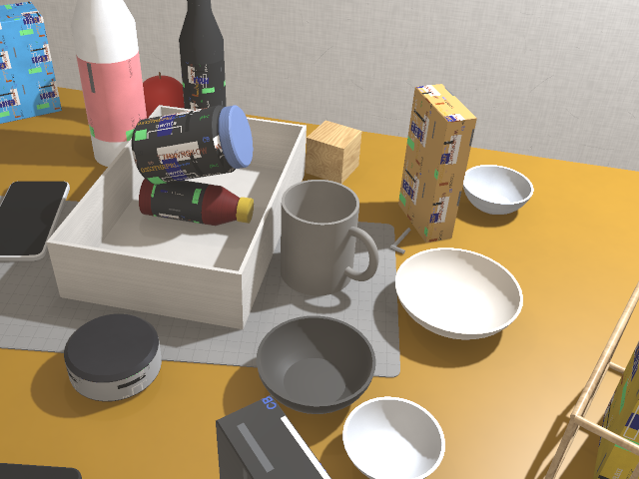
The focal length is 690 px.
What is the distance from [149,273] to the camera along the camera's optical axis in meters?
0.688

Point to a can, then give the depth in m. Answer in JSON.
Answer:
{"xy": [113, 357], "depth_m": 0.628}

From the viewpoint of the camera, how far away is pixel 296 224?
70.4 cm

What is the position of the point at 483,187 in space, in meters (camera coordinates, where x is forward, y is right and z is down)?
(0.924, 0.219, -0.070)

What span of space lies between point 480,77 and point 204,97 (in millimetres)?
472

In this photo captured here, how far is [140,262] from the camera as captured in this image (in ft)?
2.233

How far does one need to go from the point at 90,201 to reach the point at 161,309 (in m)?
0.151

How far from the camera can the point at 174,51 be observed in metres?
1.240

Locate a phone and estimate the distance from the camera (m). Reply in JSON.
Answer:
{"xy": [24, 222], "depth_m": 0.819}

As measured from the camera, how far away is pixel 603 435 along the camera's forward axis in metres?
0.452

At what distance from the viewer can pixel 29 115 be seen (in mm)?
1028

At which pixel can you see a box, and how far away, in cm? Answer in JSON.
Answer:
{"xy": [435, 161], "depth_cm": 77.7}

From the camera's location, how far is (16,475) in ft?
1.846

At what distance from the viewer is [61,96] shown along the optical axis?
1.087 m

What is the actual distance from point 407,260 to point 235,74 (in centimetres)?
63.2

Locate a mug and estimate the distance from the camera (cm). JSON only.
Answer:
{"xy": [324, 244], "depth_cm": 71.1}

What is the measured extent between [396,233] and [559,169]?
29.6 cm

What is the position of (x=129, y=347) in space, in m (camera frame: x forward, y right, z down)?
(0.638, -0.175, 0.099)
